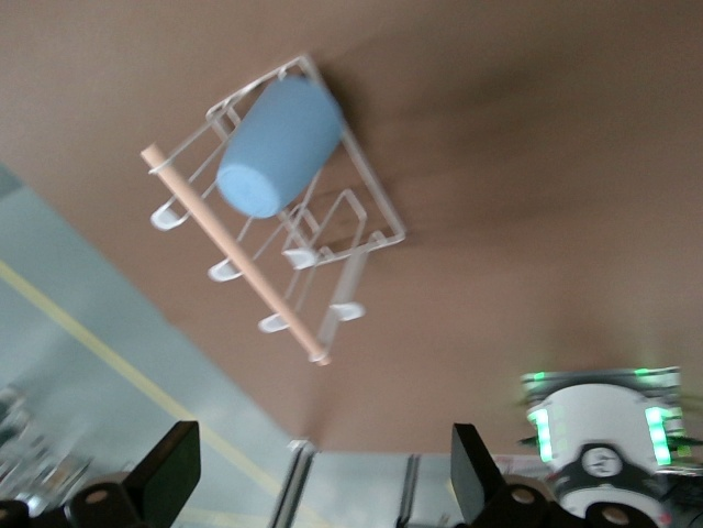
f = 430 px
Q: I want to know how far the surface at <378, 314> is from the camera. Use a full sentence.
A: From the viewpoint of this photo, the surface at <378, 314> is 63 cm away.
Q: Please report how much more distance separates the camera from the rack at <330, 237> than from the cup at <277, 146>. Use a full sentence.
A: The distance from the camera to the rack at <330, 237> minus the distance to the cup at <277, 146> comes out to 22 cm.
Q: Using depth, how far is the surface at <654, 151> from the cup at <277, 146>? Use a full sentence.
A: Going straight from the surface at <654, 151> to the cup at <277, 146> covers 33 cm.
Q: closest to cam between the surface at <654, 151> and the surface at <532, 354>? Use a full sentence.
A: Of the surface at <654, 151> and the surface at <532, 354>, the lower depth value goes to the surface at <654, 151>.
